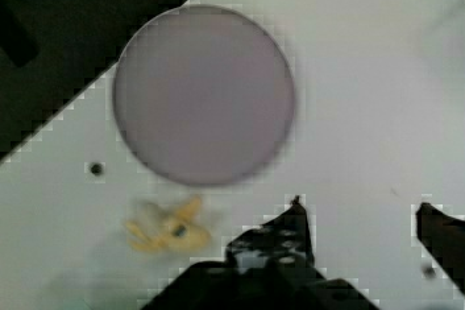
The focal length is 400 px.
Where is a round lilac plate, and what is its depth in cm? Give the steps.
Location: (203, 93)
Opposite edges: (112, 94), (294, 94)
Size in the image = 294 - 112 = 182 px
Physical size ~ 23.4 cm
Depth = focal length * physical size / size in the image = 400 * 23.4 / 182 = 51.4 cm
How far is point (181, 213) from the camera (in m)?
0.529
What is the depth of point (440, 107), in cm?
54.0
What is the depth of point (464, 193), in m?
0.538
